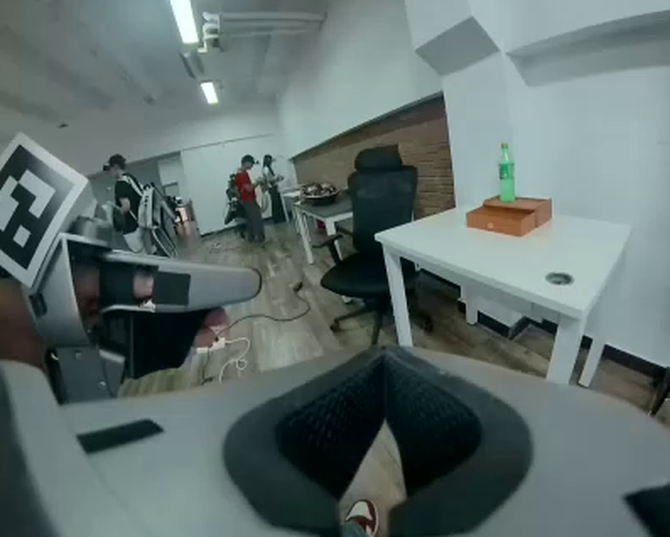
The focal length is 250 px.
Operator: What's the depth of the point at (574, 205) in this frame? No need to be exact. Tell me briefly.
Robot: Roughly 0.8 metres from the viewpoint.
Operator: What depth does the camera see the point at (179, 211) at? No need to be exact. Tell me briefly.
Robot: Looks like 5.5 metres.
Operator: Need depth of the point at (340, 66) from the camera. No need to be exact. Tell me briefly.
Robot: The camera is 2.1 metres from the point at (340, 66).
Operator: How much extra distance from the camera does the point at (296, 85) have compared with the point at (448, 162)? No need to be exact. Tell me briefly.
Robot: Estimated 2.0 metres.
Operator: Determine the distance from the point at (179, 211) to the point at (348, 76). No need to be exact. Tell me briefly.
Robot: My estimate is 5.1 metres.
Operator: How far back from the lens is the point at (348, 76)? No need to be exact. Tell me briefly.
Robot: About 2.0 metres from the camera.
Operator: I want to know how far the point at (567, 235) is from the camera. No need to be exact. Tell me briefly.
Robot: Its depth is about 0.6 metres.
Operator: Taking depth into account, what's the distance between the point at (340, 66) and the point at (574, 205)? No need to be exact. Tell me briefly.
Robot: About 2.4 metres.
